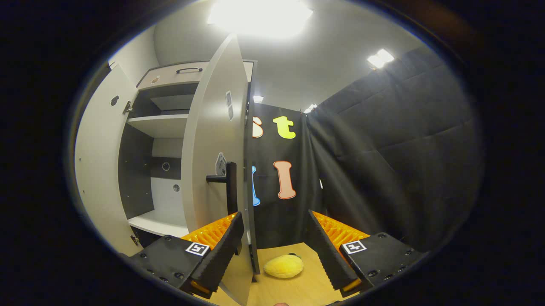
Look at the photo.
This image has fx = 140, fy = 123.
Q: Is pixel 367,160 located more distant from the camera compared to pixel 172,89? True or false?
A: true
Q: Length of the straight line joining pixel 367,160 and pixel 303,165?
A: Roughly 530 mm.
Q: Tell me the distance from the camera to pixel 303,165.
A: 1102 mm.
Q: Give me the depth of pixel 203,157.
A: Somewhere near 160 mm.
